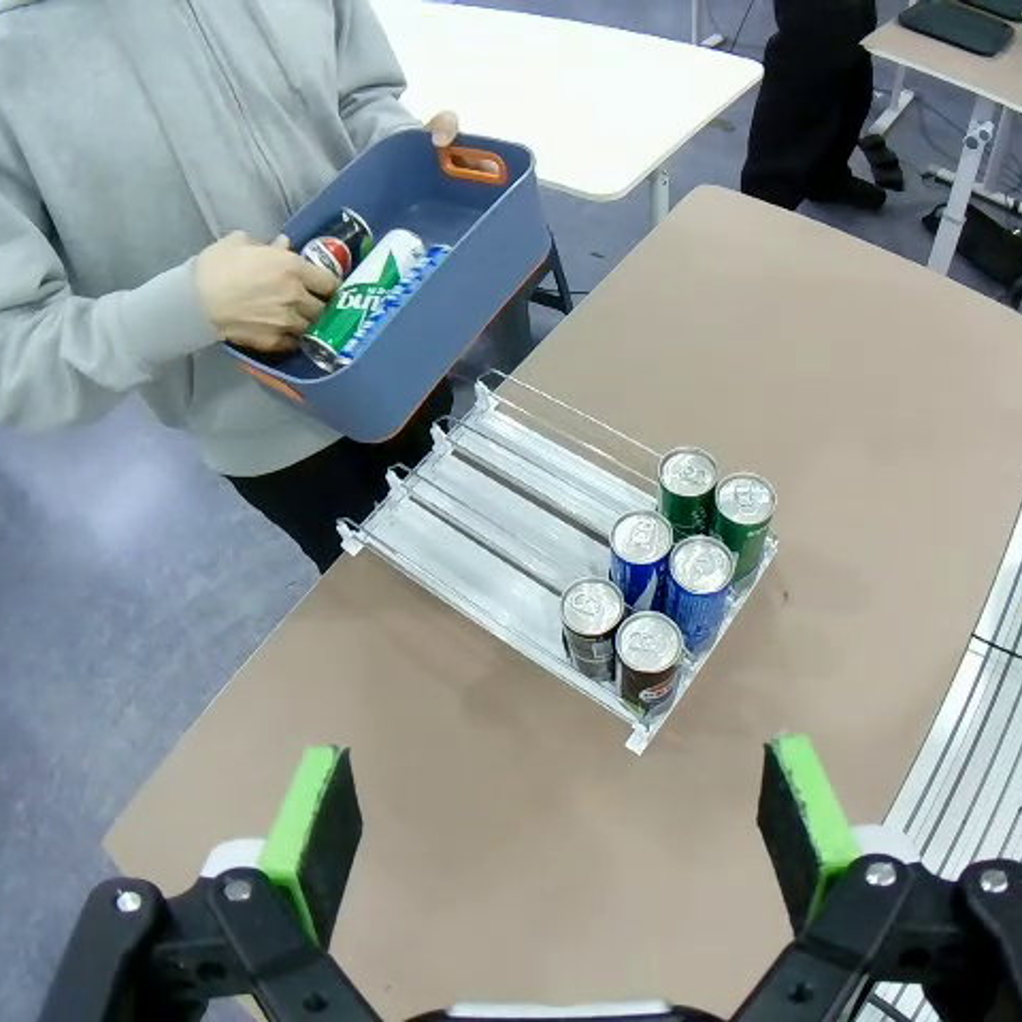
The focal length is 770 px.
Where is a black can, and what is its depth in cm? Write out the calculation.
Position in the image: (592, 605)
Endpoints: (563, 629), (616, 629)
Apparent span = 616 - 563 = 53 px
Actual span ≈ 4.2 cm
Distance = focal length * actual span / apparent span = 770 * 4.2 / 53 = 61.0 cm
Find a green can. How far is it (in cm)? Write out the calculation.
Position in the image: (744, 499)
Endpoints: (716, 528), (769, 528)
Apparent span = 769 - 716 = 53 px
Actual span ≈ 4.5 cm
Distance = focal length * actual span / apparent span = 770 * 4.5 / 53 = 65.4 cm
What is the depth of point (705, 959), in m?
0.56
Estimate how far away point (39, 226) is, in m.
0.54
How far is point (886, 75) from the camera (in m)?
2.95
